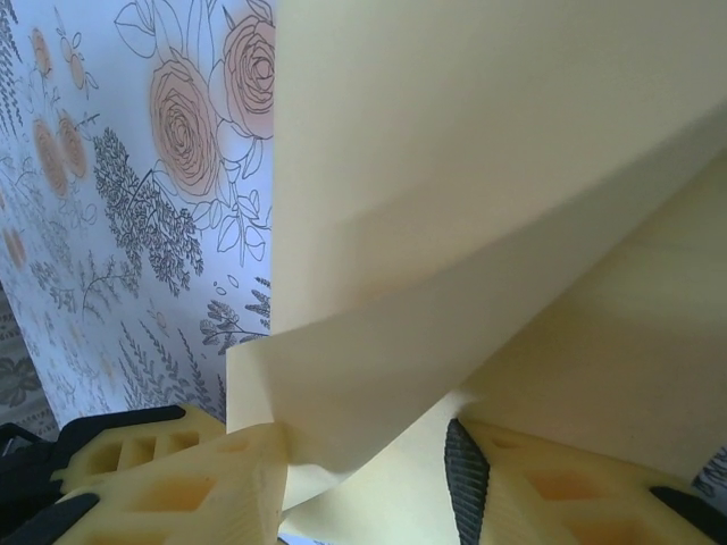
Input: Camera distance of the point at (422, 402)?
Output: Roughly 94 millimeters.
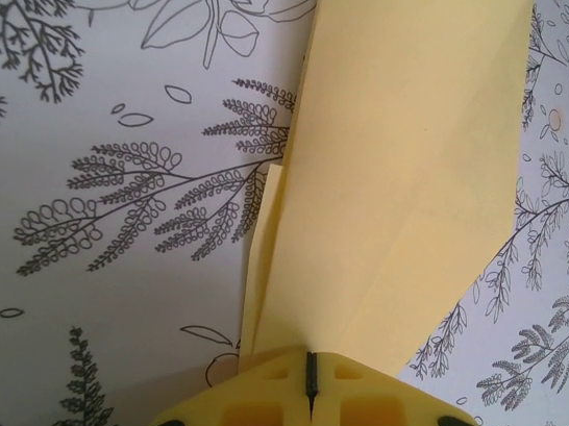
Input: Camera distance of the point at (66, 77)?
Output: Roughly 73 millimeters.
